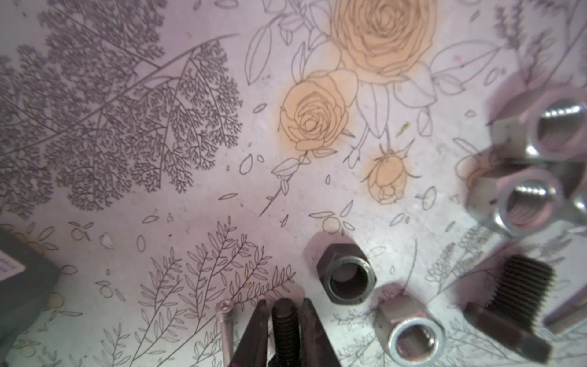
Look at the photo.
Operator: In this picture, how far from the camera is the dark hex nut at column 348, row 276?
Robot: 89 millimeters.
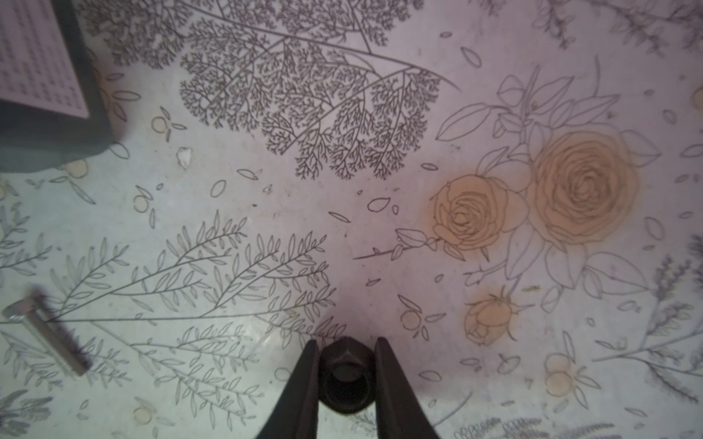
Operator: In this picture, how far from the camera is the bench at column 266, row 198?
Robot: 93 millimeters.
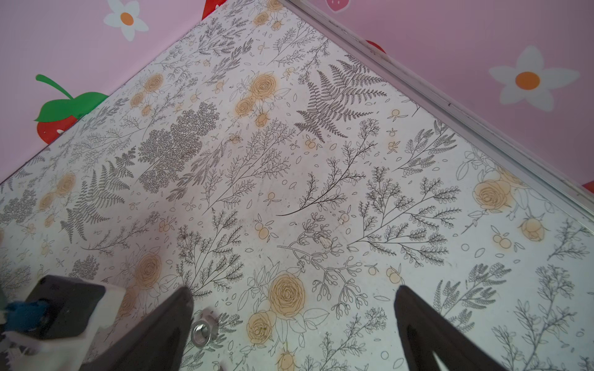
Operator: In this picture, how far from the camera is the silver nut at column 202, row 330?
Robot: 222 millimeters.
